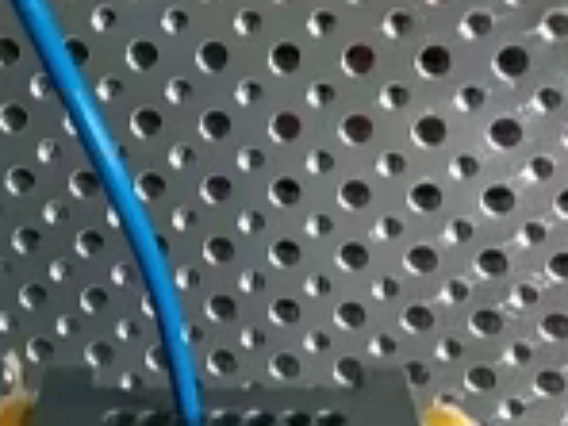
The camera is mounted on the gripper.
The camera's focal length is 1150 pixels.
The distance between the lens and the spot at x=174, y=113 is 330 millimetres.
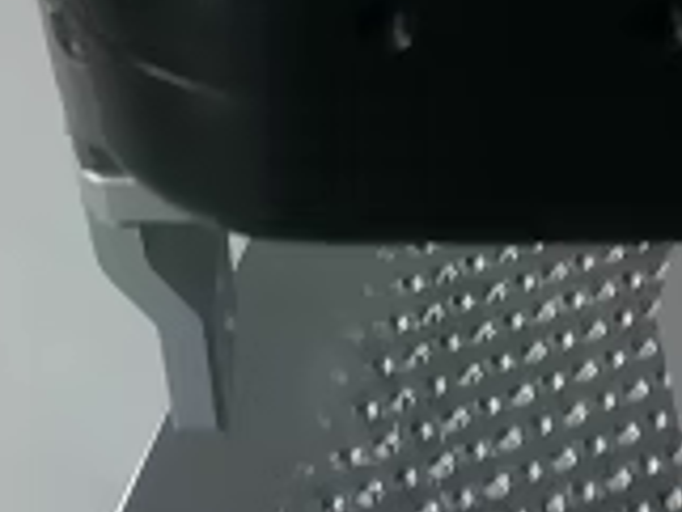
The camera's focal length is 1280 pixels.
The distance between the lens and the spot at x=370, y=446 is 433 millimetres.
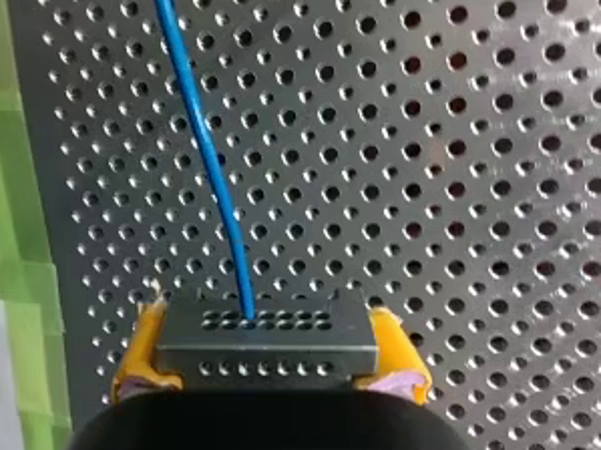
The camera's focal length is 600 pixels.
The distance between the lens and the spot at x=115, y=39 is 316 millimetres.
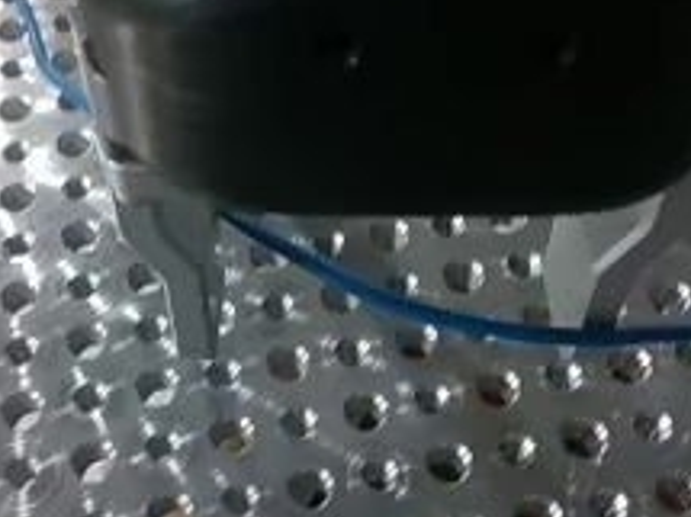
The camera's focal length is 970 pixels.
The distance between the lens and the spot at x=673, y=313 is 215 millimetres.
